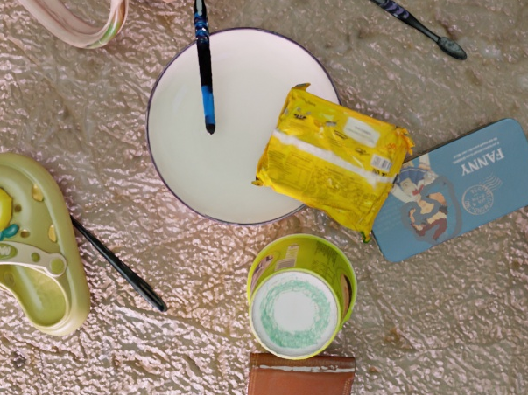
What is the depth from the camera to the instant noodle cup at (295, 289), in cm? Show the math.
Edges: (301, 233), (301, 359)
Real size parallel to the image plane ≈ 11.8 cm
Apparent size = 359 - 233 = 126 px
Focal length ≈ 800 px
Depth = focal length * real size / apparent size = 800 * 11.8 / 126 = 74.9 cm
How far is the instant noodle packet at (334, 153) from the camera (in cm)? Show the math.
Edges: (271, 132), (391, 190)
Real size parallel to the image plane ≈ 12.1 cm
Apparent size = sqrt((391 - 271)^2 + (190 - 132)^2) = 133 px
Depth = focal length * real size / apparent size = 800 * 12.1 / 133 = 72.8 cm
